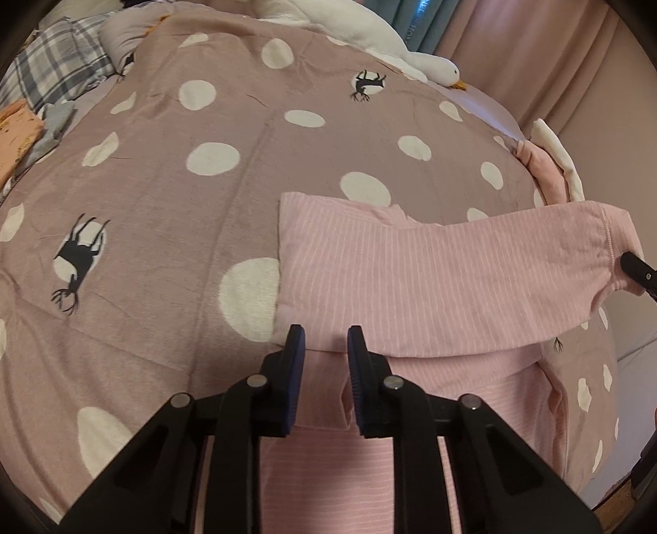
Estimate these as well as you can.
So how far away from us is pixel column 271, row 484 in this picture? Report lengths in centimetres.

11.4

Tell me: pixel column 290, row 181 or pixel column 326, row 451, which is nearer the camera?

pixel column 326, row 451

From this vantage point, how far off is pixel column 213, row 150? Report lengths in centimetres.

27.5

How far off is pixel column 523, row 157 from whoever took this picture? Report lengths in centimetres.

45.3

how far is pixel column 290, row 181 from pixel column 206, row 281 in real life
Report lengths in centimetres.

15.0

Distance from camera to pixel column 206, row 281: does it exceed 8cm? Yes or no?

Yes

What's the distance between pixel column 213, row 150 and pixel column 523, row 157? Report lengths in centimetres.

66.9

